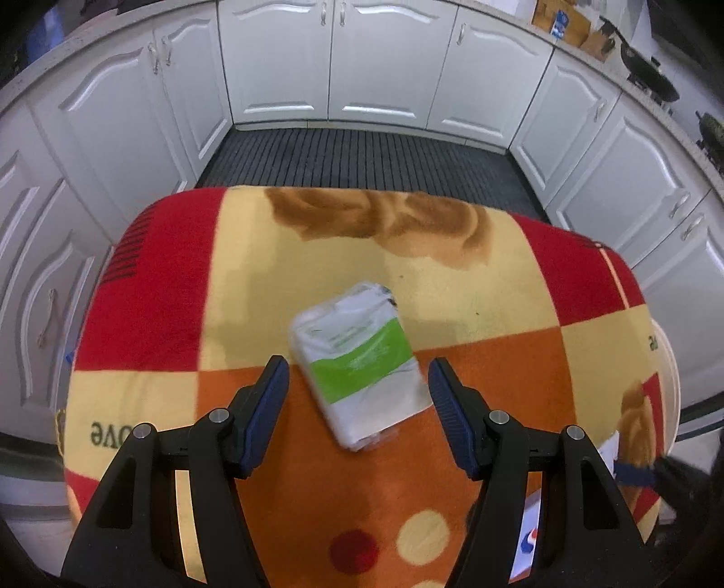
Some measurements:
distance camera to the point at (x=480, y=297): 7.1 inches
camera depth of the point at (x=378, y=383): 5.1 inches
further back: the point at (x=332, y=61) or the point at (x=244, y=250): the point at (x=332, y=61)
